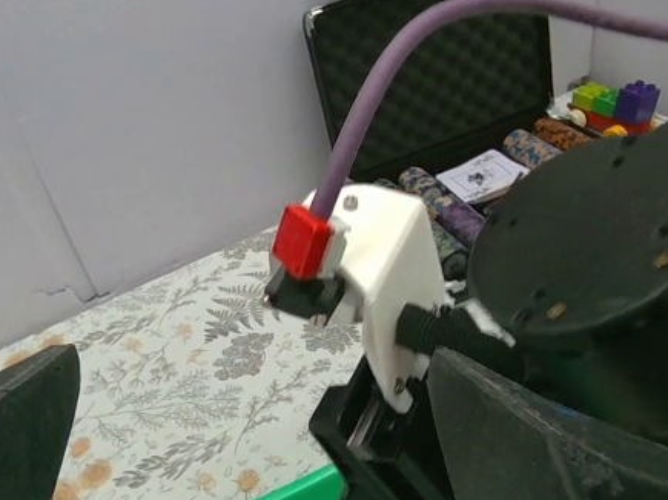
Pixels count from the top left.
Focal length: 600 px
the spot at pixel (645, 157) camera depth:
0.15 m.
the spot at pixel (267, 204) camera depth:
0.78 m.
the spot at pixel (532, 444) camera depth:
0.10 m.
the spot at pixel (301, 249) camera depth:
0.19 m.
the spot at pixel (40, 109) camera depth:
0.58 m.
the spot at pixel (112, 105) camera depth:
0.62 m.
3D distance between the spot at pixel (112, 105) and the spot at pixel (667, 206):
0.59 m.
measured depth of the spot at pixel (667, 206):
0.14 m.
